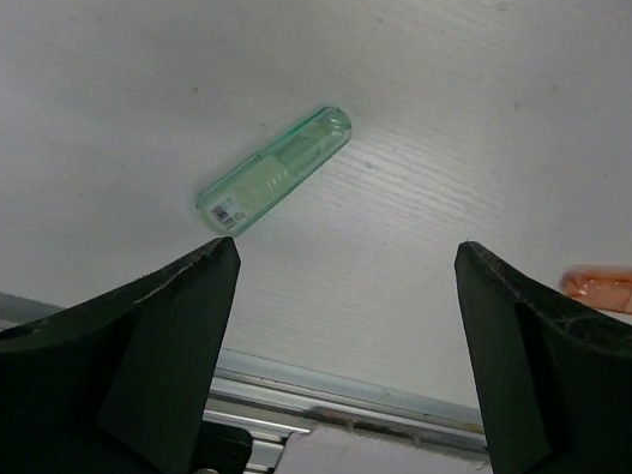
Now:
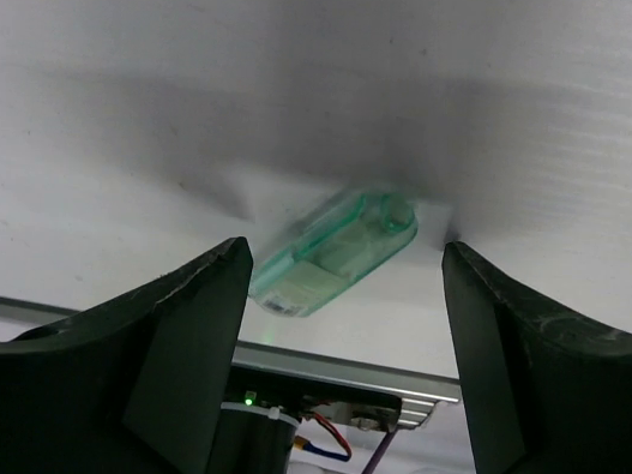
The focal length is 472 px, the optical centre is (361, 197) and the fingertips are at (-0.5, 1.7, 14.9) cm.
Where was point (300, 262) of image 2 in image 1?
[264, 157]
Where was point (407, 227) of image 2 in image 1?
[347, 129]
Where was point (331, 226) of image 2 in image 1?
[300, 122]
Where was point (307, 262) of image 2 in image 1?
[271, 156]
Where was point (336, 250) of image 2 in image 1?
[297, 142]
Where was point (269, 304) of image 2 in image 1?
[216, 210]
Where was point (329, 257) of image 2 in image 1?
[289, 150]
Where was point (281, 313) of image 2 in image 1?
[222, 223]
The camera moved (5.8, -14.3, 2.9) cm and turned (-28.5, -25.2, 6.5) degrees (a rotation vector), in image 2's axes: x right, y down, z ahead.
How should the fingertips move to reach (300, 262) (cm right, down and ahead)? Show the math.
Match in image 1: (264, 157)
Lens distortion: small
Without the rotation = (264, 157) rotated by (28.5, 25.2, -6.5) degrees = (461, -117)
Parallax in y = -117 - 262 = -379 px
Pixels from centre = -117 - 197 = -314 px
Depth = (focal length * move down - pixels from centre * move ahead) / parallax = (472 * (-14.3) - (-314) * 2.9) / (-379) = (-6749.6 - (-910.6)) / (-379) = -5839 / (-379) = 15.4 cm
Right of the camera = (x - centre x) * depth / focal length = (300 - 361) * 15.4 / 472 = -2.0 cm
Down from the camera = (y - centre y) * depth / focal length = (262 - 197) * 15.4 / 472 = 2.1 cm
From the fingertips = (right, down, depth) - fingertips = (-2.0, 2.1, 15.4) - (-0.5, 1.7, 14.9) = (-1.5, 0.4, 0.5) cm
Between the fingers? yes
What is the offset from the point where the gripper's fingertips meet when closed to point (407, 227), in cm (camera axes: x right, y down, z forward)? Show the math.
Match in image 1: (347, 129)
Lens distortion: small
Without the rotation = (347, 129) rotated by (28.5, 25.2, -6.5) degrees = (568, -194)
Parallax in y = -194 - 227 = -421 px
Pixels from centre = -194 - 197 = -391 px
Depth = (focal length * move down - pixels from centre * move ahead) / parallax = (472 * (-14.3) - (-391) * 2.9) / (-421) = (-6749.6 - (-1133.9)) / (-421) = -5615.7 / (-421) = 13.3 cm
Right of the camera = (x - centre x) * depth / focal length = (407 - 361) * 13.3 / 472 = 1.3 cm
Down from the camera = (y - centre y) * depth / focal length = (227 - 197) * 13.3 / 472 = 0.8 cm
From the fingertips = (right, down, depth) - fingertips = (1.3, 0.8, 13.3) - (-0.5, 1.7, 14.9) = (1.8, -0.9, -1.6) cm
Between the fingers? maybe
